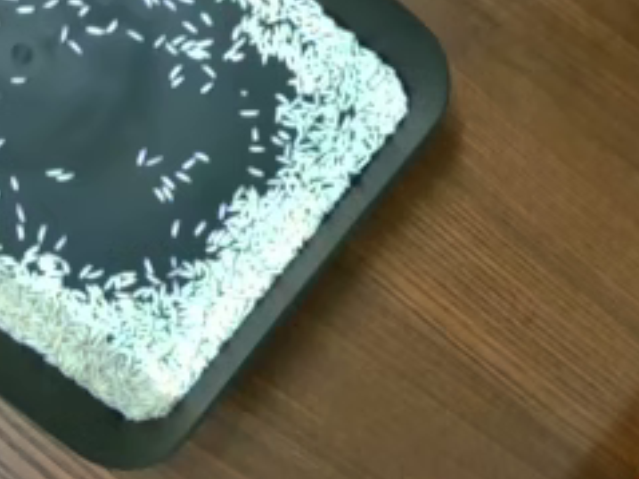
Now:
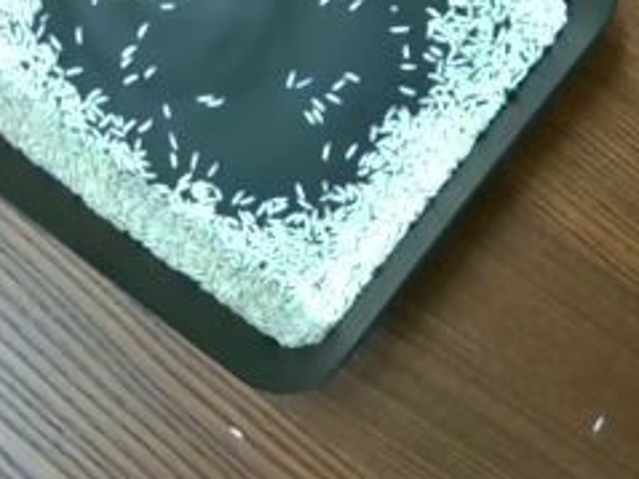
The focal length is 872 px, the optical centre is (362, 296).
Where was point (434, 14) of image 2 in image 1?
[282, 100]
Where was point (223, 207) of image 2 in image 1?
[70, 280]
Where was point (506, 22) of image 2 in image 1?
[351, 111]
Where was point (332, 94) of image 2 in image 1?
[182, 173]
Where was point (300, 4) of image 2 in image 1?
[152, 84]
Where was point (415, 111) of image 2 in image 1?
[263, 191]
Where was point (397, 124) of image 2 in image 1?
[245, 203]
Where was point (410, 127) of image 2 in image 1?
[258, 206]
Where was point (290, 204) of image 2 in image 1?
[138, 279]
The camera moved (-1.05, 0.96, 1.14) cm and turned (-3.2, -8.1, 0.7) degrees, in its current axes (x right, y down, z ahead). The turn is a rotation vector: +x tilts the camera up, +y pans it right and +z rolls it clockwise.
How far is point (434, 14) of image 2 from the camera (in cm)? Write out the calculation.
Match in image 1: (282, 100)
Lens distortion: small
Corrected for the turn = (282, 100) rotated by (3.2, 8.1, -0.7) degrees = (403, 49)
Parallax in y = 49 - 14 = 35 px
Pixels from centre = 49 - 296 = -247 px
Depth = (focal length × move down - pixels from centre × move ahead) / parallax = (872 × 0.96 - (-247) × 1.14) / 35 = (837.12 - (-281.58)) / 35 = 1118.7 / 35 = 32.0 cm
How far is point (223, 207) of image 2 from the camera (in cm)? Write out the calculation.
Match in image 1: (70, 280)
Lens distortion: small
Corrected for the turn = (70, 280) rotated by (3.2, 8.1, -0.7) degrees = (201, 235)
Parallax in y = 235 - 207 = 28 px
Pixels from centre = 235 - 296 = -61 px
Depth = (focal length × move down - pixels from centre × move ahead) / parallax = (872 × 0.96 - (-61) × 1.14) / 28 = (837.12 - (-69.54)) / 28 = 906.66 / 28 = 32.4 cm
